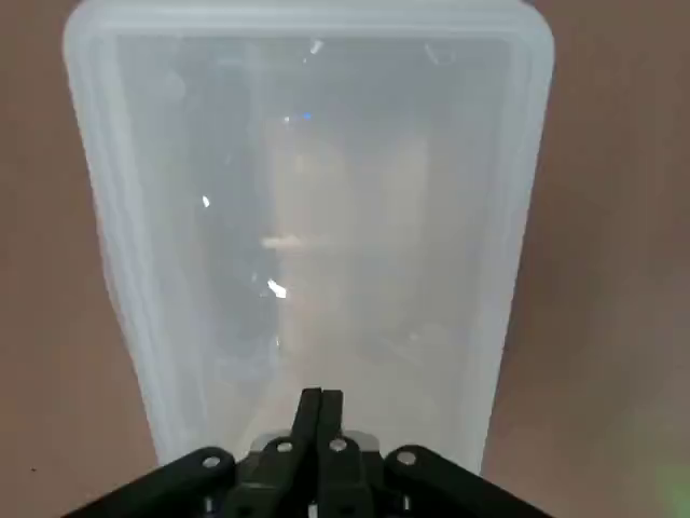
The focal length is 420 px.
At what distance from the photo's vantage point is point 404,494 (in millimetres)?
98

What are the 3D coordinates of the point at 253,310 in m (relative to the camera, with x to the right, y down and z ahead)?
(-0.060, 0.032, 0.270)

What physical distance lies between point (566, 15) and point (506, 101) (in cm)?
5.6

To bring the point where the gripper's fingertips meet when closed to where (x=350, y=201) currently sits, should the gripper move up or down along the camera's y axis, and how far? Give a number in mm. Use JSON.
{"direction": "up", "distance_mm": 90}

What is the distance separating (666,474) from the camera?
385 mm

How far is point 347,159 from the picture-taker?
0.780 ft

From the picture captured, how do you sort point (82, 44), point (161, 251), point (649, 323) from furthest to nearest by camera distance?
point (649, 323) > point (161, 251) > point (82, 44)

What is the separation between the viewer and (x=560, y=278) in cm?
29.8

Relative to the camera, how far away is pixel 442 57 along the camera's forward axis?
22.3 centimetres

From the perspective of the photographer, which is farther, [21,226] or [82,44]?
[21,226]

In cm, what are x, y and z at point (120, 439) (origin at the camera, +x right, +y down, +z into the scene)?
(-18.6, 14.7, 34.0)

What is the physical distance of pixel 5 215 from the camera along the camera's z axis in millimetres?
263

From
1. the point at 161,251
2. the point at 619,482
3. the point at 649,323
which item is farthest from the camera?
the point at 619,482

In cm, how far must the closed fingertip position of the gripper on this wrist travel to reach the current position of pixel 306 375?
13.5

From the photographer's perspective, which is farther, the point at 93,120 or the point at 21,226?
the point at 21,226

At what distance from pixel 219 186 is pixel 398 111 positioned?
11.0 cm

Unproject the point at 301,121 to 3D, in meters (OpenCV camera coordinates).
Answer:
(-0.025, -0.077, 0.229)

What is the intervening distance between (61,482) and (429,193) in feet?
1.27

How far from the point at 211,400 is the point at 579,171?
0.29 metres

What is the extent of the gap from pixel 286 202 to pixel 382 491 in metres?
0.18

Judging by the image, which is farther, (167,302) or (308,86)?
(167,302)

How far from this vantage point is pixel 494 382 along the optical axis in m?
0.30

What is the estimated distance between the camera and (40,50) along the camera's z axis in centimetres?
22.8

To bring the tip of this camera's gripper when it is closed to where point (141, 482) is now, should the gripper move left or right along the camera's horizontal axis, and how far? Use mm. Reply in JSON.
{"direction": "left", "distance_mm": 38}

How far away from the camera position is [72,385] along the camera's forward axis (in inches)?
12.49

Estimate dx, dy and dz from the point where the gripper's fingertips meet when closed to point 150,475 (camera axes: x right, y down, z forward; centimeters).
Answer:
(-3.8, -0.4, -5.8)

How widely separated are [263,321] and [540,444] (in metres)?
0.27
